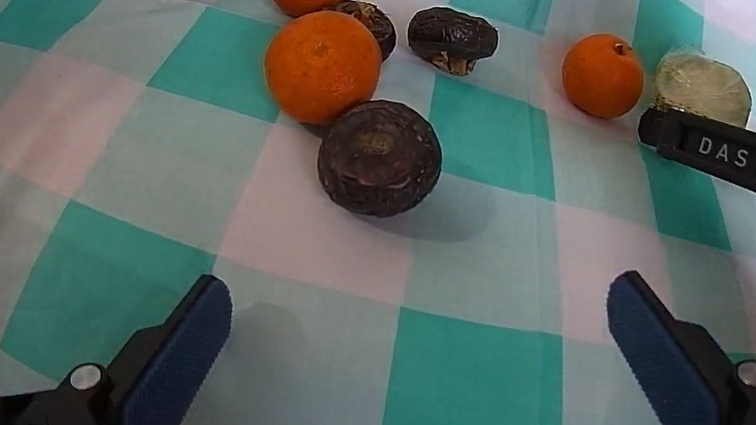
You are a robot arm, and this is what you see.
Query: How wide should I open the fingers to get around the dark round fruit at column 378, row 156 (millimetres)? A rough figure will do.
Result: roughly 38 millimeters
